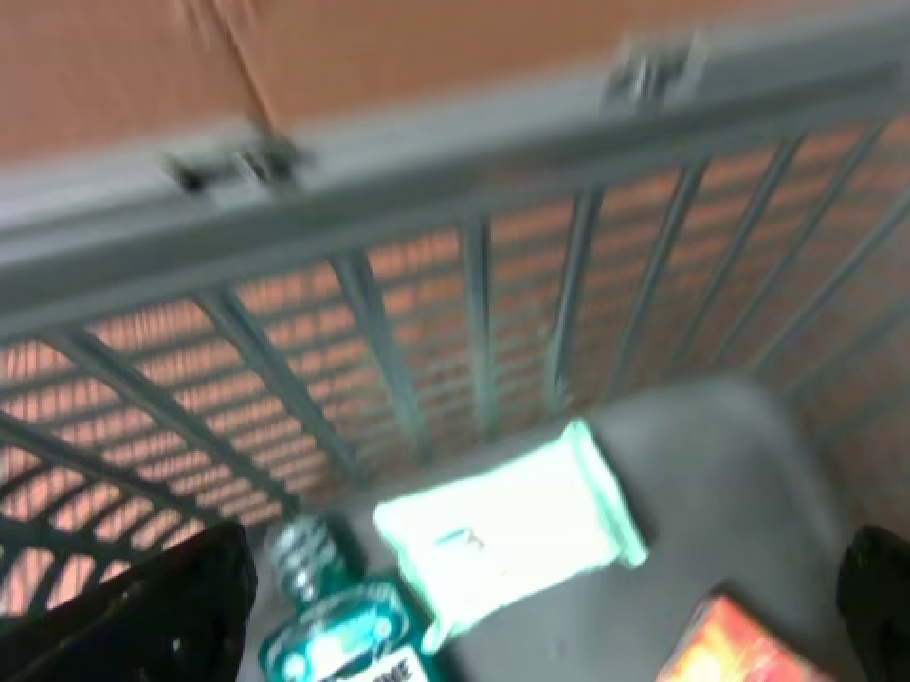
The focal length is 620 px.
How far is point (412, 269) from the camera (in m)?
0.184
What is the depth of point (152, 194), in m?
0.131
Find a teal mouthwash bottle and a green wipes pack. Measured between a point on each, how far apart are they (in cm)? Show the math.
Teal mouthwash bottle: pixel (351, 637), depth ≈ 28.5 cm
Green wipes pack: pixel (527, 523), depth ≈ 31.3 cm
Offset across the image ≈ 9.3 cm
Depth offset = 31.3 − 28.5 = 2.8 cm
Distance = √(offset across the image² + depth offset²) = √(9.3² + 2.8²) = 9.7 cm
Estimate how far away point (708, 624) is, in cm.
31.1
